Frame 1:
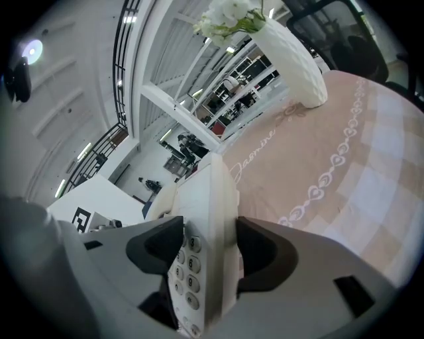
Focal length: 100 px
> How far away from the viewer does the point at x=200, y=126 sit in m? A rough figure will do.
2.0
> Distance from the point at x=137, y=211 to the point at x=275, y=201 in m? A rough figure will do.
2.5
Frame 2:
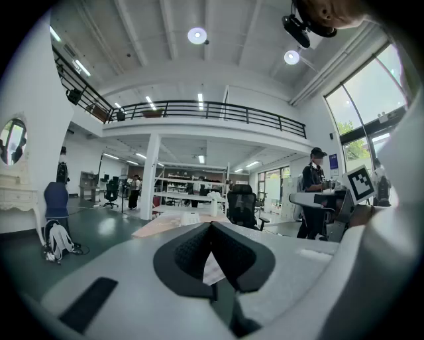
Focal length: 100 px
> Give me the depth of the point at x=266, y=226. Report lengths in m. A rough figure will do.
2.7
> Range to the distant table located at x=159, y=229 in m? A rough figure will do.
0.6
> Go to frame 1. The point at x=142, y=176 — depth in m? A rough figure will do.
3.9
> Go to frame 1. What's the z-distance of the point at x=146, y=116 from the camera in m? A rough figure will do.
2.9
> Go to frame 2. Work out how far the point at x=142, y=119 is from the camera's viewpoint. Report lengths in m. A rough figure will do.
2.4
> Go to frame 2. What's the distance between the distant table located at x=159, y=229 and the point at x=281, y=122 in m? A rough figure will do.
4.4
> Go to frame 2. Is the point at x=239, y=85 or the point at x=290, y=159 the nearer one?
point at x=239, y=85
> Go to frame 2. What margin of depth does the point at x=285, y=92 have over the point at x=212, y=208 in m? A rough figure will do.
1.9
